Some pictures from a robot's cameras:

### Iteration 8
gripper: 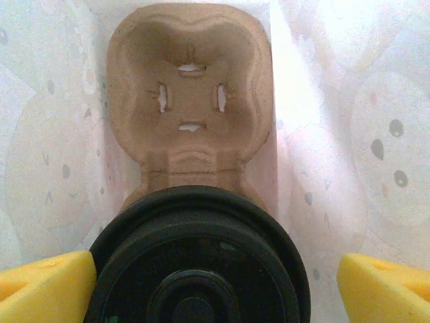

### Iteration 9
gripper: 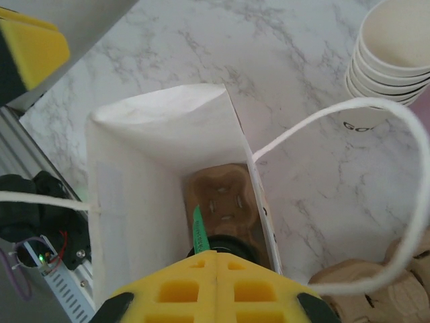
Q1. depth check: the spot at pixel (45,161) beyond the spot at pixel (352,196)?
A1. Yes

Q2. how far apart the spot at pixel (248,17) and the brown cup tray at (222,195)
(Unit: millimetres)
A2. 357

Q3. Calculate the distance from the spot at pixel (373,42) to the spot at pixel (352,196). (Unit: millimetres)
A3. 223

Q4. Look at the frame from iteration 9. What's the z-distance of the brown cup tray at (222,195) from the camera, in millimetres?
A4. 437

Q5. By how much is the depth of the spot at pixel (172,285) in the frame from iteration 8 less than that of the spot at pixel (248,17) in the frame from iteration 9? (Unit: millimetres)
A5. 431

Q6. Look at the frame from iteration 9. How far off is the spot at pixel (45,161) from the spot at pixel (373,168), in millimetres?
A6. 600

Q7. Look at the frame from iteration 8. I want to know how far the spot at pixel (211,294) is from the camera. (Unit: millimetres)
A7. 92

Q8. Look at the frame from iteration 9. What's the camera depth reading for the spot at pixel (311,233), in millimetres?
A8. 398

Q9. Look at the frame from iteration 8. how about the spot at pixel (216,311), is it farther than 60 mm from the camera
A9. Yes

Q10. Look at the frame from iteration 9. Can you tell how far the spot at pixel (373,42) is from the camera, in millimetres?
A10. 265

